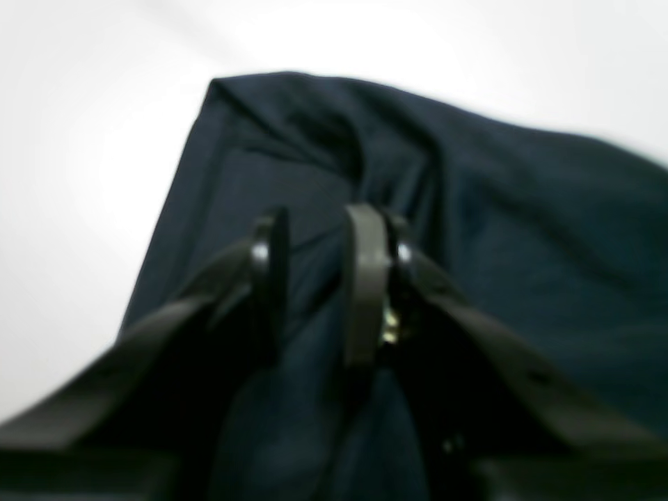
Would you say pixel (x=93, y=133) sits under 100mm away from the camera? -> no
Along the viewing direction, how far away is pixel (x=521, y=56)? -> 202mm
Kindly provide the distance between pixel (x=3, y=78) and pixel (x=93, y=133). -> 66mm
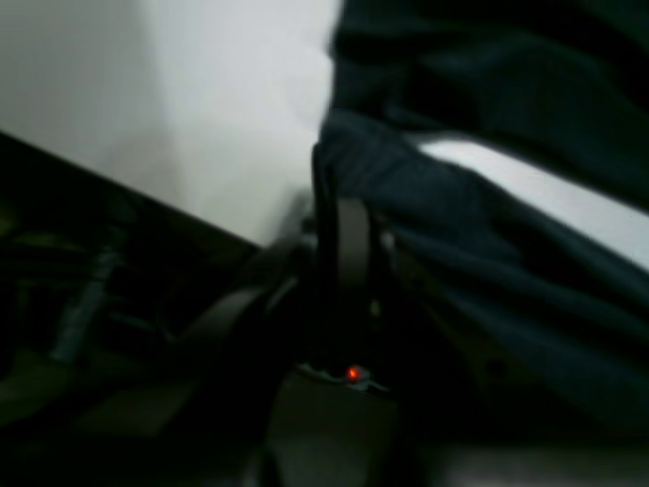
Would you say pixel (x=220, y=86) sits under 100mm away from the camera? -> no
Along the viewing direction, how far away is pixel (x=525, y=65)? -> 165mm
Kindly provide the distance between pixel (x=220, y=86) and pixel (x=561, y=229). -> 166mm
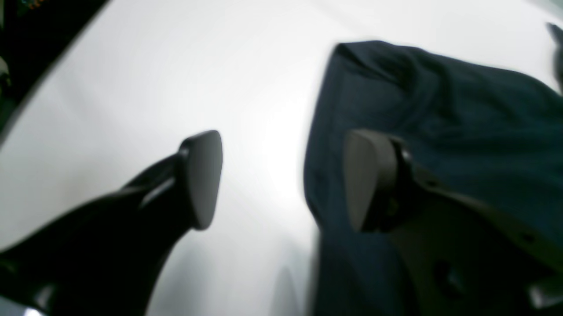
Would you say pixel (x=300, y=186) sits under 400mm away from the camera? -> yes
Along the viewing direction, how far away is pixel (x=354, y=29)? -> 272mm
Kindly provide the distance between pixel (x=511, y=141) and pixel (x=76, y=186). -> 370mm
